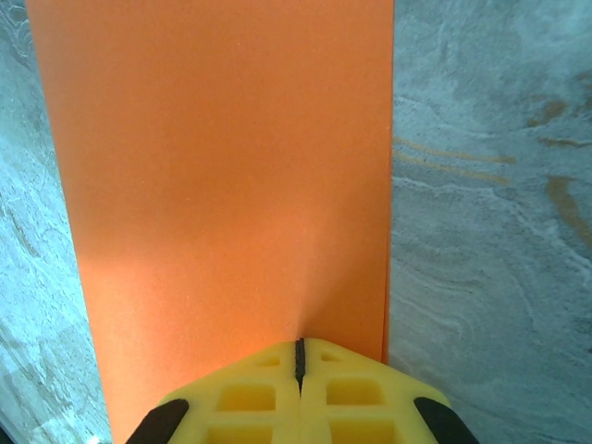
Operator: What distance is the spot at <347, 301> from the camera at?
[a] 44 millimeters
[b] 84 millimeters
Robot: b
Operator: For this image, determine the depth of the spot at <352, 154>.
[a] 240 millimeters
[b] 163 millimeters
[c] 76 millimeters
[d] 111 millimeters
Robot: c
Operator: How far into the scene is the spot at <93, 166>, counting from the camera?
[a] 28 millimeters
[b] 125 millimeters
[c] 13 millimeters
[d] 59 millimeters
Robot: b
Operator: What distance is the spot at <375, 199> from the camera at?
[a] 146 millimeters
[b] 75 millimeters
Robot: b
Operator: how far away is the spot at <404, 152> from the spot at <347, 301>
[a] 36 millimeters
[b] 55 millimeters
[c] 24 millimeters
[d] 15 millimeters
Robot: a
Operator: How distant is the spot at <352, 154> from the spot at <375, 199>?
Robot: 10 millimeters
